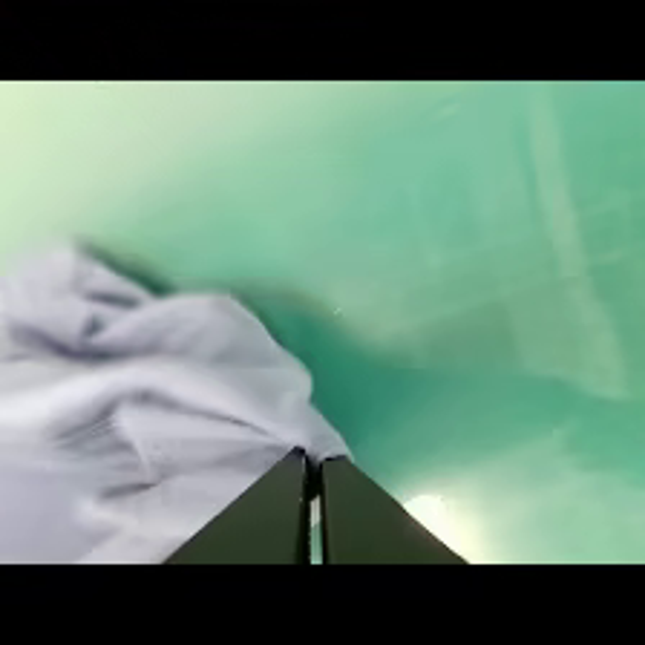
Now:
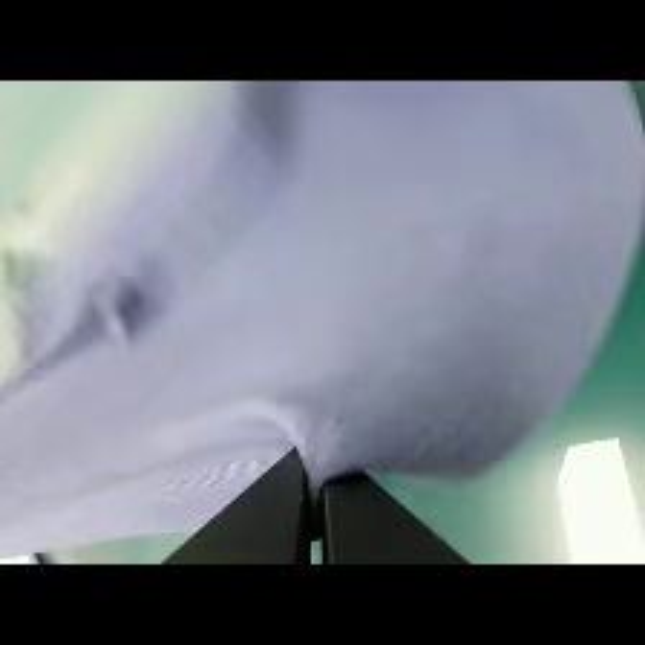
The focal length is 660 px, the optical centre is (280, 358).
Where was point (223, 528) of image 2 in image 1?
on the gripper
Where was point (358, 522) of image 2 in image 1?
on the gripper
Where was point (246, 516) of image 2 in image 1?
on the gripper
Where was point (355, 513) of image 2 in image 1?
on the gripper
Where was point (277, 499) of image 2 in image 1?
on the gripper
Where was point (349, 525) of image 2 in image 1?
on the gripper
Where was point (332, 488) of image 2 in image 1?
on the gripper
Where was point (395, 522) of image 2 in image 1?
on the gripper
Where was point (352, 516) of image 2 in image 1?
on the gripper
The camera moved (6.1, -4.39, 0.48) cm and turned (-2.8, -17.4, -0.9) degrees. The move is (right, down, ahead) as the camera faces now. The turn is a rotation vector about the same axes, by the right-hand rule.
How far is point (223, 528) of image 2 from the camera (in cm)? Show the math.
In image 1: it moves with the camera, so can't triangulate
Depth by eye: about 11.7 cm
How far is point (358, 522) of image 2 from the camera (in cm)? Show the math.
In image 1: it moves with the camera, so can't triangulate
Depth by eye: about 11.9 cm
